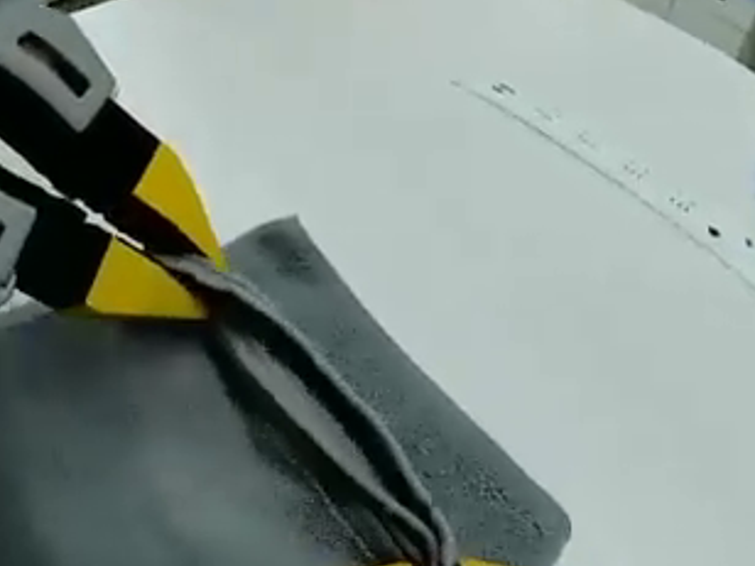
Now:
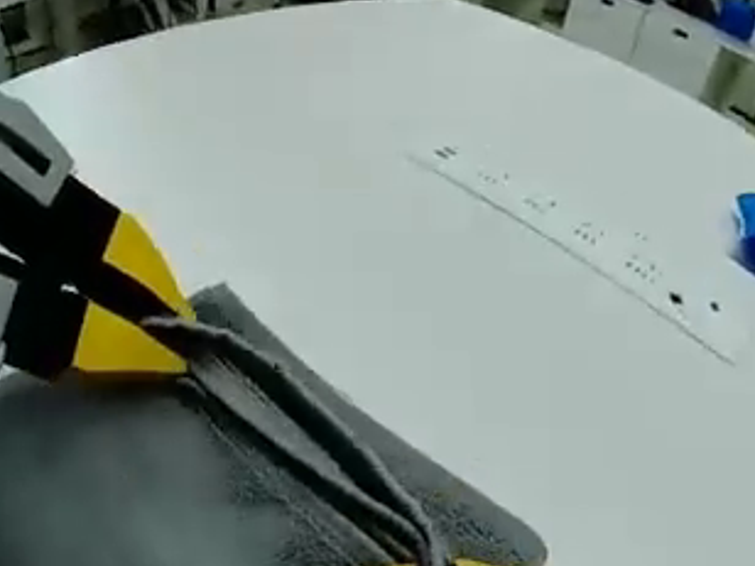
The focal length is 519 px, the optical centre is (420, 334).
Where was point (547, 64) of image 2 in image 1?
[587, 17]
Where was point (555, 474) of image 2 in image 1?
[608, 370]
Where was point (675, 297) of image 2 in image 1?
[713, 231]
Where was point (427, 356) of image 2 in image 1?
[493, 262]
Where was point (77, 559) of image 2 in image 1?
[174, 429]
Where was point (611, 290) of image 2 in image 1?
[655, 219]
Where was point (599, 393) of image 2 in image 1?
[645, 306]
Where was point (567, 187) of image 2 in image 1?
[613, 127]
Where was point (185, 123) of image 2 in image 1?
[248, 55]
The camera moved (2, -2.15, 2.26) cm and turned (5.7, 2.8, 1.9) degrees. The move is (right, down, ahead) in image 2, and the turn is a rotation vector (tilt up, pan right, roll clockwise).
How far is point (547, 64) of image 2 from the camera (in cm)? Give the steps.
Match in image 1: (587, 17)
Lens distortion: too large to triangulate
Depth by eye ≈ 62.8 cm
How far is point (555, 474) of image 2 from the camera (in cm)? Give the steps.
Match in image 1: (608, 370)
Lens distortion: too large to triangulate
Depth by eye ≈ 20.3 cm
